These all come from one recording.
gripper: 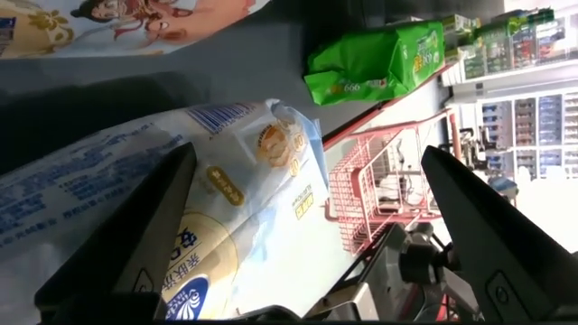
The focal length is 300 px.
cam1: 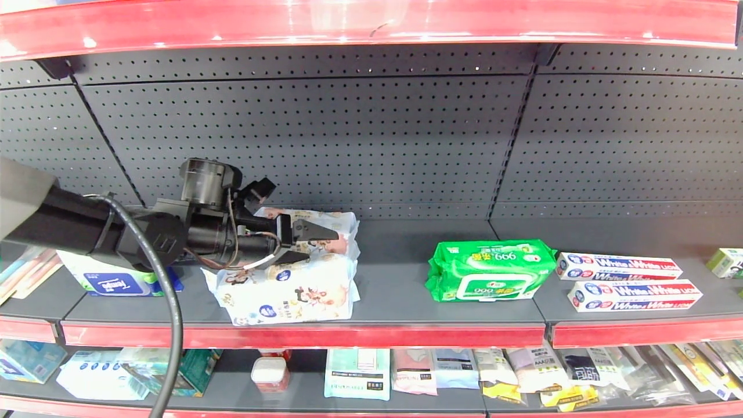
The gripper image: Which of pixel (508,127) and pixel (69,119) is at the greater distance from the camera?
pixel (508,127)
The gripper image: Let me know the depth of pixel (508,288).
roughly 7.7 cm
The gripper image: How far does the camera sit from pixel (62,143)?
roughly 15.4 cm
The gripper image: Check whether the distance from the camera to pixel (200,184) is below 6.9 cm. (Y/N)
N
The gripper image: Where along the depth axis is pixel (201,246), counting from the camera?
roughly 10.5 cm
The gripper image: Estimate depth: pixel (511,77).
roughly 369.5 cm
